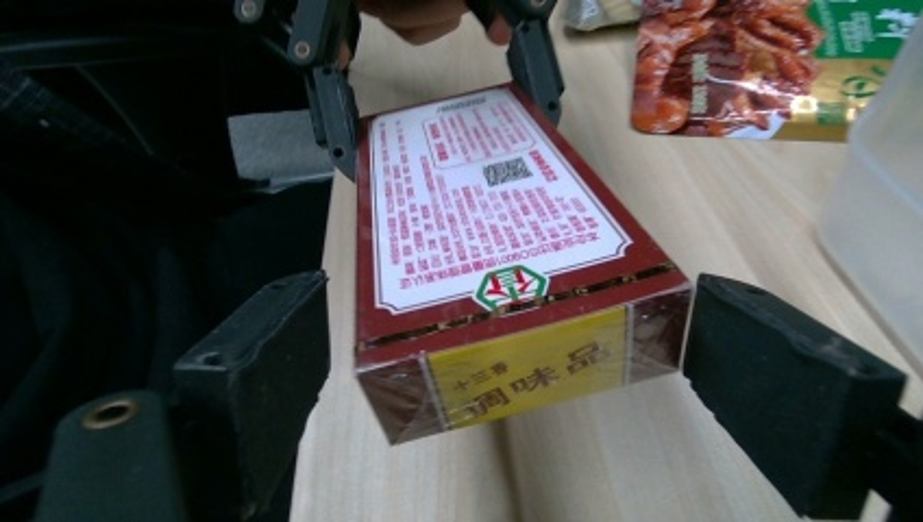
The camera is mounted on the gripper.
The estimated width of the box @ (x=523, y=290) is 60 mm.
From the viewpoint of this photo, the box @ (x=523, y=290) is 94 mm away.
